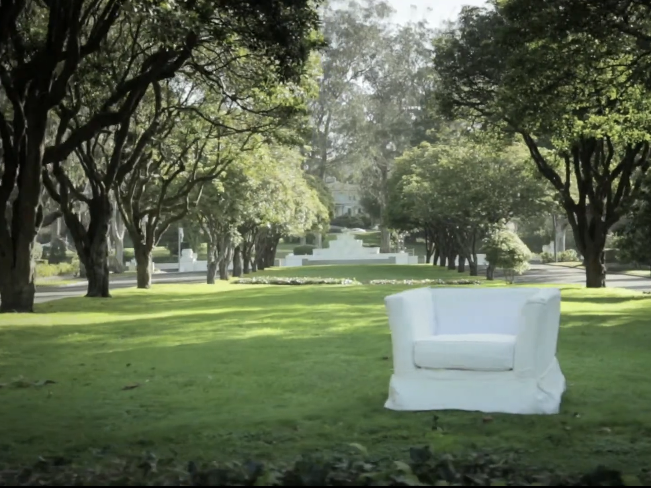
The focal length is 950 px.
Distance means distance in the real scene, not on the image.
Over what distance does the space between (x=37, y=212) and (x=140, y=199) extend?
1559 centimetres

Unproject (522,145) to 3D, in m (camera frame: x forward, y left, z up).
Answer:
(41.71, -8.63, 4.32)

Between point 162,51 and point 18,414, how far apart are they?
457 inches

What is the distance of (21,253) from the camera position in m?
19.4

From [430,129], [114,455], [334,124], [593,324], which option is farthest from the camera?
[334,124]

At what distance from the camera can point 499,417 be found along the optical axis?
7346 millimetres

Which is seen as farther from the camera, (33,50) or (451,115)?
(451,115)

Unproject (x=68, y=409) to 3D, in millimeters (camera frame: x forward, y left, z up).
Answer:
(8088, 2188, -1408)

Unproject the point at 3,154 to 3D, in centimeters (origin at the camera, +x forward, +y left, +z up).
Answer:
(1934, 658, 184)

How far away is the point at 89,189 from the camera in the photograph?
45637 millimetres

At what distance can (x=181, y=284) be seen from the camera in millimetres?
39410

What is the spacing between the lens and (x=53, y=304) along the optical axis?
23.3 meters

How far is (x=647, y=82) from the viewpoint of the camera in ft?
62.7

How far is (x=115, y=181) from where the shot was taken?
2713cm

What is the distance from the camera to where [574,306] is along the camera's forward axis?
2067 cm

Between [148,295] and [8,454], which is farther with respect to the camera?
[148,295]

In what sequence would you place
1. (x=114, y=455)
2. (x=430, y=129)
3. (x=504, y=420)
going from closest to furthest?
(x=114, y=455) → (x=504, y=420) → (x=430, y=129)

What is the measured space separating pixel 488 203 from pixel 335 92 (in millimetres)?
29368

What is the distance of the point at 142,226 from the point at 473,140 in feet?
38.9

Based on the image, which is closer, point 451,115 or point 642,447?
point 642,447

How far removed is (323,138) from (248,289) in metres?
38.0

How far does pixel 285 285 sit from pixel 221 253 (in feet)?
23.8

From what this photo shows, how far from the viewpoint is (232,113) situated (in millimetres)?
29878
